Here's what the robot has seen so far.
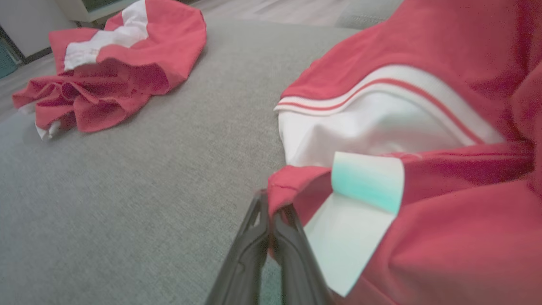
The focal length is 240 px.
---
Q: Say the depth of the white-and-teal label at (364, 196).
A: 3.7 inches.
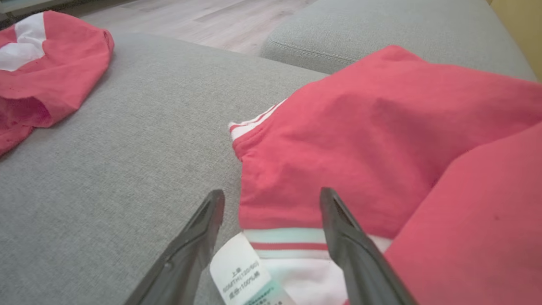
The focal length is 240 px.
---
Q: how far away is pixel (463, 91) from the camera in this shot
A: 5.1 inches.
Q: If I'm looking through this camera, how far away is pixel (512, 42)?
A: 21.9 inches.
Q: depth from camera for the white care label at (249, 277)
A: 4.3 inches.
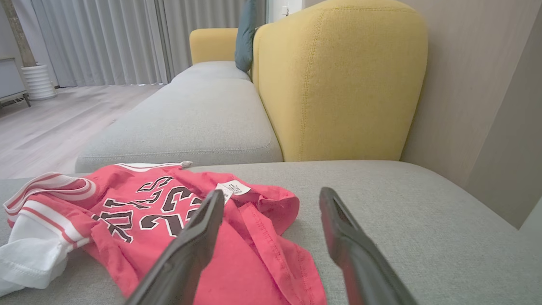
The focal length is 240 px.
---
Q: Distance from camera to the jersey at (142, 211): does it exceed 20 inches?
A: No.
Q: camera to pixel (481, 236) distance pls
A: 11.6 inches.
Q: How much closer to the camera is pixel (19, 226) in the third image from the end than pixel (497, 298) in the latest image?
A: 2.0 inches.
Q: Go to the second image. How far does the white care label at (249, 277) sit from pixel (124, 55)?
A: 13.9 inches.
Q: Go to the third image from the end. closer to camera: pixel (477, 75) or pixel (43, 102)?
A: Pixel (477, 75).
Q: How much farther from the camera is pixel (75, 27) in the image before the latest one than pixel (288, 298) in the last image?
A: 4.7 inches.
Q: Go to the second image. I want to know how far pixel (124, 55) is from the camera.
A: 13.2 inches.
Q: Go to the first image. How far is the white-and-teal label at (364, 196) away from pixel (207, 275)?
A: 3.3 inches.
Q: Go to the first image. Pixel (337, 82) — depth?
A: 6.9 inches.
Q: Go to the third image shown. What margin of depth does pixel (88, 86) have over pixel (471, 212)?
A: 120.4 inches.
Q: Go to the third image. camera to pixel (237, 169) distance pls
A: 18.0 inches.
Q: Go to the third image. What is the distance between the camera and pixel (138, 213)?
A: 11.2 inches.
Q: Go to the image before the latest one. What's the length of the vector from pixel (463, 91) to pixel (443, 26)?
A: 20.8 inches.
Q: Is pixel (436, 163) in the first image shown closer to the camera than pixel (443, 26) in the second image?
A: Yes.
